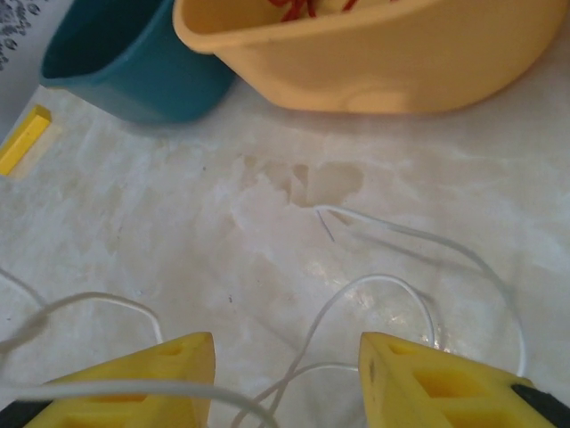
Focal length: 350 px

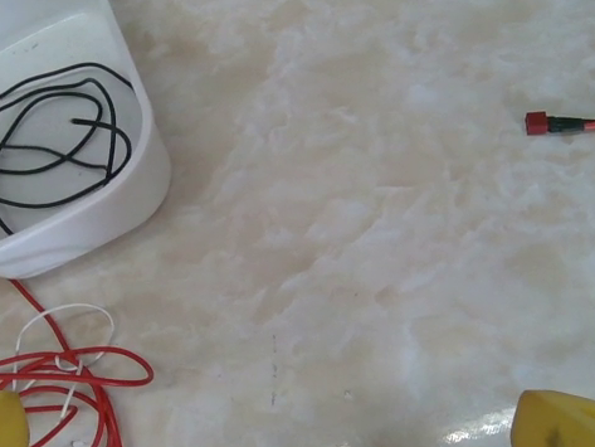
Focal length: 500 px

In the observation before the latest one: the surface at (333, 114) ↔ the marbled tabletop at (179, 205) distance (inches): 4
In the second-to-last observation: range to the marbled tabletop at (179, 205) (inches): 9
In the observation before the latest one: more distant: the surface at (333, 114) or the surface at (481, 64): surface at (333, 114)
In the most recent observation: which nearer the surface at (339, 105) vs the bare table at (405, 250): bare table at (405, 250)
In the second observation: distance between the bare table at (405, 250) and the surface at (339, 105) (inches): 4
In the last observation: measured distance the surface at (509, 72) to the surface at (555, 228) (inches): 4
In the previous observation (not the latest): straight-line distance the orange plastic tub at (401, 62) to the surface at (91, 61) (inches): 11
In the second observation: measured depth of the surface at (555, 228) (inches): 11
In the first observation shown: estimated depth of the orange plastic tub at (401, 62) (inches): 4
